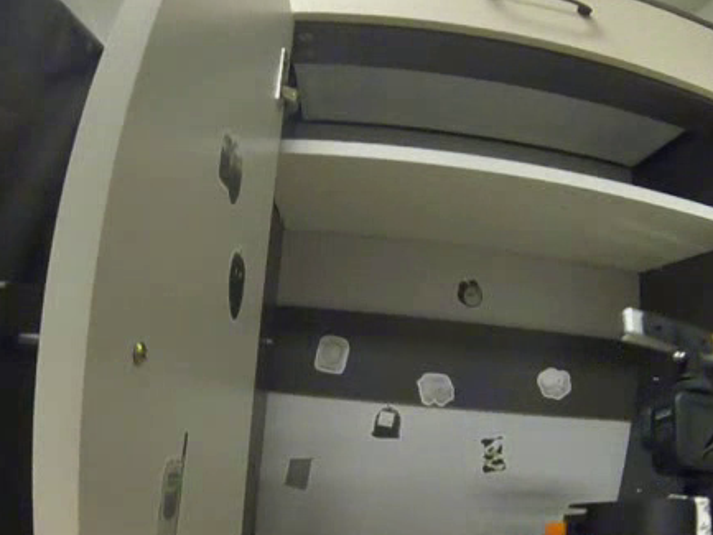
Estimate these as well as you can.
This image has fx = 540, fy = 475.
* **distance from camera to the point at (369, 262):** 709 millimetres
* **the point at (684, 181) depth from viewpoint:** 638 millimetres
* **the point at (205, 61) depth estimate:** 219 millimetres
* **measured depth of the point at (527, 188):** 504 millimetres
